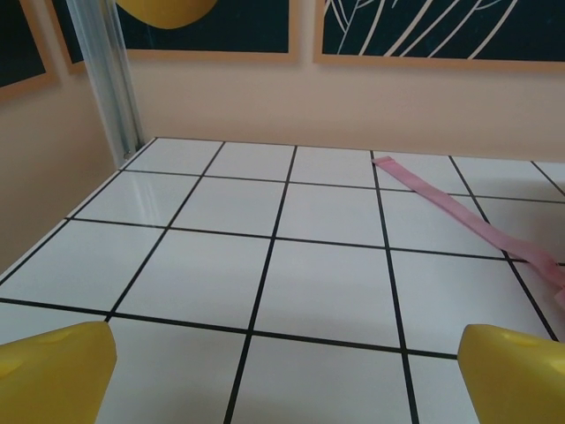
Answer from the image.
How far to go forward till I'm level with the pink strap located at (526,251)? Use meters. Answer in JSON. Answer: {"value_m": 0.185}
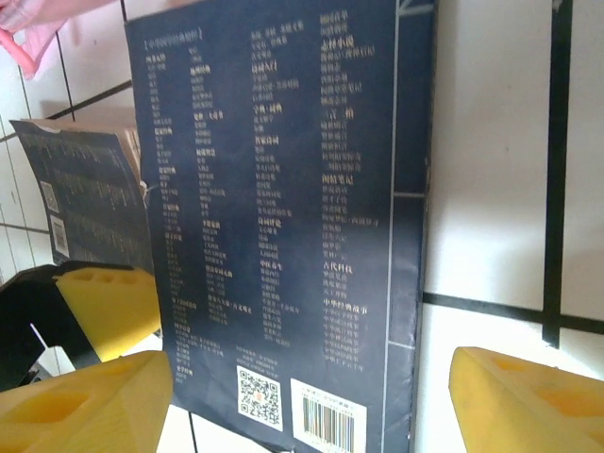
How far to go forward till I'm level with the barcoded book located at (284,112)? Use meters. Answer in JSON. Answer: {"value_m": 0.063}
